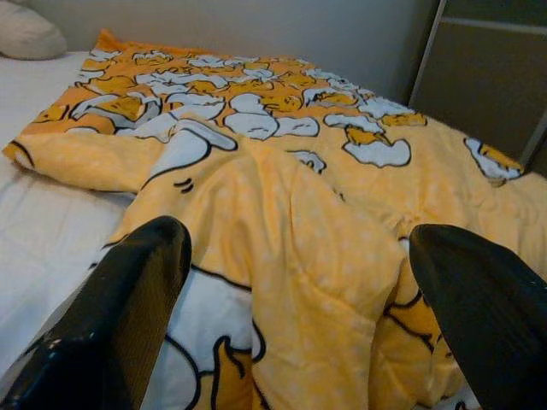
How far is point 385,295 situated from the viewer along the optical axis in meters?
0.322

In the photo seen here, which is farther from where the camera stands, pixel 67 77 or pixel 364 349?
pixel 67 77

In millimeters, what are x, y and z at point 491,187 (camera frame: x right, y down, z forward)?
(334, -24, 527)

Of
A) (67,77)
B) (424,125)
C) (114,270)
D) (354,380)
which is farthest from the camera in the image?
(67,77)

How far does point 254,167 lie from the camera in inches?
16.38

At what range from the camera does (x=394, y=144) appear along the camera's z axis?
61.6 cm

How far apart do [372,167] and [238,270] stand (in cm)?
29.3

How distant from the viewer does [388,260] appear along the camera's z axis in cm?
32.7

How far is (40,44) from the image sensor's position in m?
1.017

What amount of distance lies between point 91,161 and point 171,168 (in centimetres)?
13.1

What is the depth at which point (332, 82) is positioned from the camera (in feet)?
3.368

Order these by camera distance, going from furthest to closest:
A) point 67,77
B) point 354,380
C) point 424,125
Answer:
point 67,77 > point 424,125 > point 354,380

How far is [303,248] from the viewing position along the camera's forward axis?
0.346 metres

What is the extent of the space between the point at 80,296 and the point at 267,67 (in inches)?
46.49

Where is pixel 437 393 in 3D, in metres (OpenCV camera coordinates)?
(0.185, 0.213, 0.388)

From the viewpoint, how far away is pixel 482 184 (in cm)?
53.1

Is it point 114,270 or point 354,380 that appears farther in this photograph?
point 354,380

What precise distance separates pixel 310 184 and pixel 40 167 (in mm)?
346

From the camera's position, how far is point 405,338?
348mm

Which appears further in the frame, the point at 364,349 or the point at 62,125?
the point at 62,125

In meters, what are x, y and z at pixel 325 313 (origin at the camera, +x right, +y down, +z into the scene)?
(0.049, 0.103, 0.323)

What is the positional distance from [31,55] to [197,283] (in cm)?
106.8

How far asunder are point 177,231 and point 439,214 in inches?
16.61
